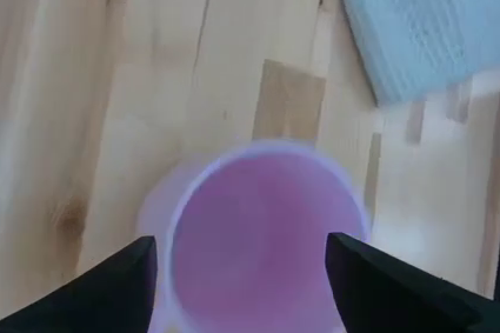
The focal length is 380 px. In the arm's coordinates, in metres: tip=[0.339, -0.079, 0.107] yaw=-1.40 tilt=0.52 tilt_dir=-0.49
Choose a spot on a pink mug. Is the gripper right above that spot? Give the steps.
Pink mug: pixel (244, 210)
Where the gripper would land: (156, 229)
Gap right in the picture: about 0.044 m
Gap up in the picture: about 0.011 m
Picture right, in the arm's axes = (cos(yaw), sin(yaw)) = (cos(-1.40), sin(-1.40)) = (0.170, -0.985)
Picture up, in the arm's axes = (-sin(yaw), cos(yaw)) = (0.985, 0.170)
Move = gap right * picture right + gap up * picture up = 0.044 * (0.170, -0.985) + 0.011 * (0.985, 0.170) = (0.018, -0.041) m
New position = tip + move = (0.339, -0.079) + (0.018, -0.041) = (0.357, -0.120) m
Length of the move = sqrt(0.018^2 + (-0.041)^2) = 0.045 m
Lined up (within 0.02 m)? 0.045 >= 0.02, so no
